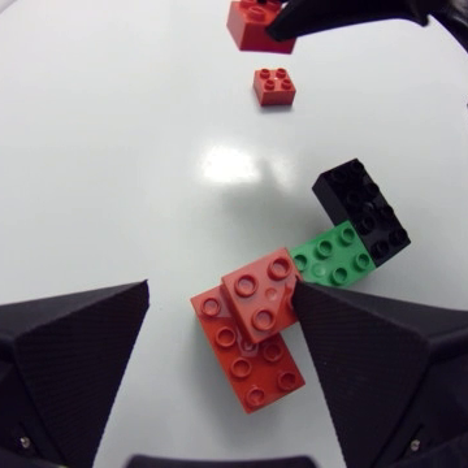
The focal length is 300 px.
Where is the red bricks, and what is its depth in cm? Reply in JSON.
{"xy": [252, 330], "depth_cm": 11.4}
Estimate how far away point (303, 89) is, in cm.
26.8
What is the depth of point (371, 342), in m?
0.062
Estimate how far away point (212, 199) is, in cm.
21.8
